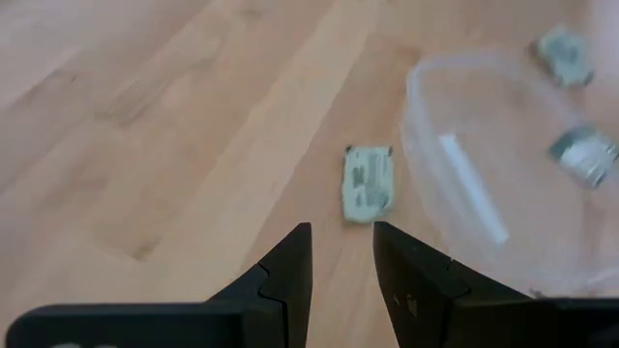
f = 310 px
closer to the fingertips — the white strip or the packet?
The packet

Is the bin at pixel (503, 194) positioned on the right or on the left of the packet, as seen in the image?
Right

If we drive the gripper forward 5 cm, do the fingertips stop short of the point where they'd be even with the bin at pixel (503, 194)?
Yes

